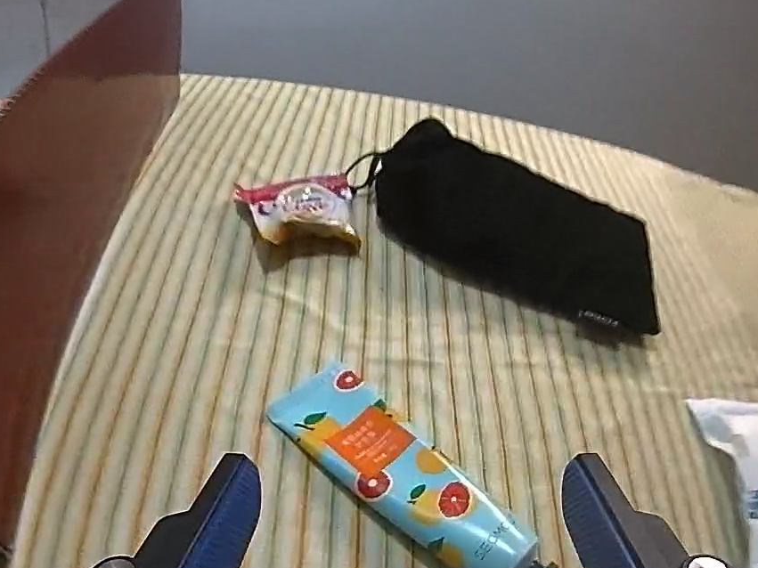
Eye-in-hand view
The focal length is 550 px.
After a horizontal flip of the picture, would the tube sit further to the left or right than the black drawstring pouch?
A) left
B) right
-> B)
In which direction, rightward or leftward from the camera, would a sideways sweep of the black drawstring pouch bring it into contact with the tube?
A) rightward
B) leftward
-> B)
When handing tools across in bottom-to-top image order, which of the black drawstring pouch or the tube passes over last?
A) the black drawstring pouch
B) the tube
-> A)
